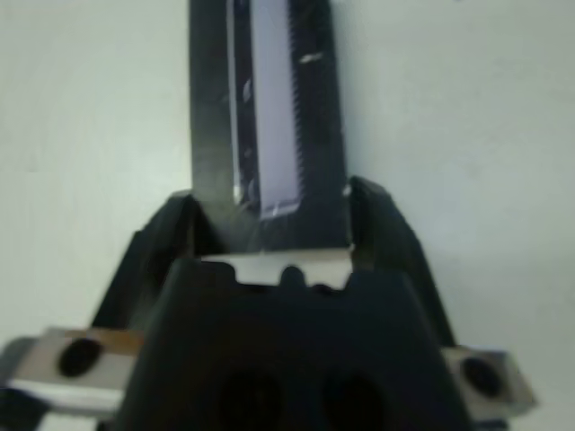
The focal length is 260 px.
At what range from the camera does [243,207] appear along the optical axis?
0.307 feet

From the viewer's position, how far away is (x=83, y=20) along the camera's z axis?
136mm

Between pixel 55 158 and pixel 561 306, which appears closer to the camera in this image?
pixel 561 306

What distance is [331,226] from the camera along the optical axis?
0.088 meters

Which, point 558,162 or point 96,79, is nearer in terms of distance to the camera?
point 558,162

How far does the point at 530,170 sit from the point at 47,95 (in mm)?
224

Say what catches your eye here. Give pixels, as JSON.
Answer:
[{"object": "lid", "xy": [269, 107]}]

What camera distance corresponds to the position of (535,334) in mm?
95

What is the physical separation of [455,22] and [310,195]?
95 mm

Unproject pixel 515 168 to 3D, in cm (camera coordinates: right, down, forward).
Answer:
(9.2, -1.8, 9.9)

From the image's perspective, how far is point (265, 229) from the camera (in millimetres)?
91

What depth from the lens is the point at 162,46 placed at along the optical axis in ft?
0.420

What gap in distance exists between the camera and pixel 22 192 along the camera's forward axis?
13.7cm

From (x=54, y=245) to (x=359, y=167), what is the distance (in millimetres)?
152

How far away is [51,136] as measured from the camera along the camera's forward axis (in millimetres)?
136

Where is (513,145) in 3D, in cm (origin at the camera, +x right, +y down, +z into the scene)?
(9.2, -2.7, 9.9)

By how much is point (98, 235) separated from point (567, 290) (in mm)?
198
